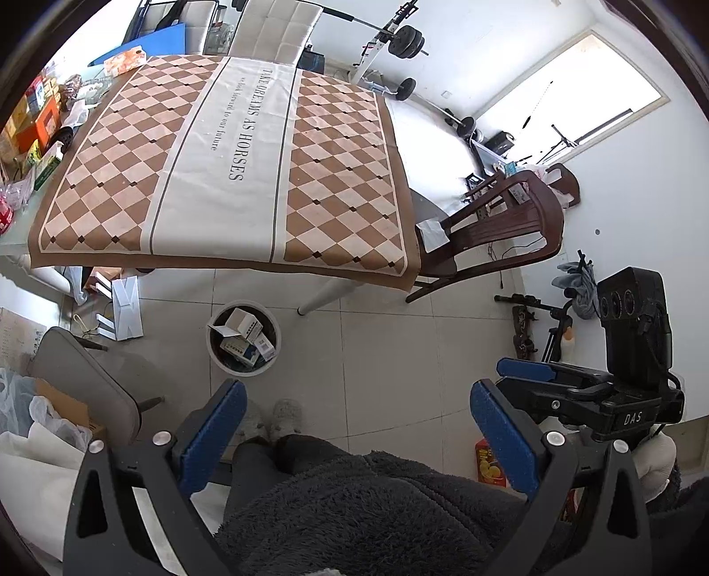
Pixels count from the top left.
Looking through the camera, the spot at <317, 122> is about 56.8 centimetres away.
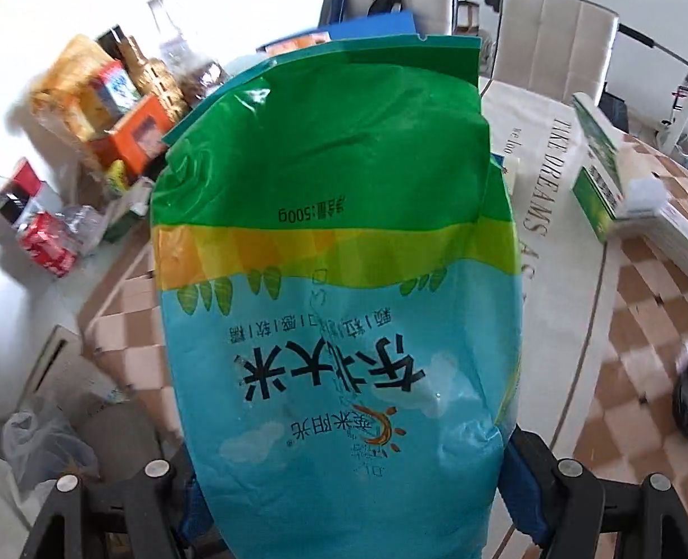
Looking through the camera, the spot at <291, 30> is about 79.4 centimetres away.
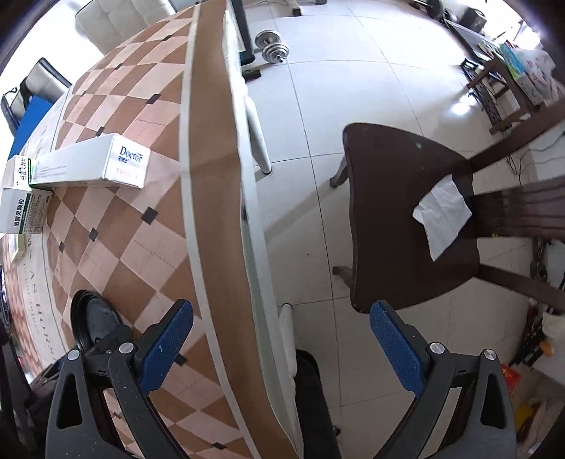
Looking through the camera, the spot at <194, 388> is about 14.2 centimetres away.
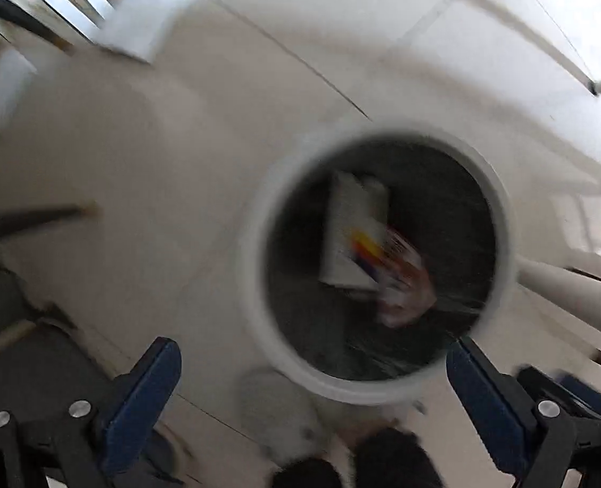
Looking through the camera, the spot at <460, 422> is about 60.6 centimetres away.
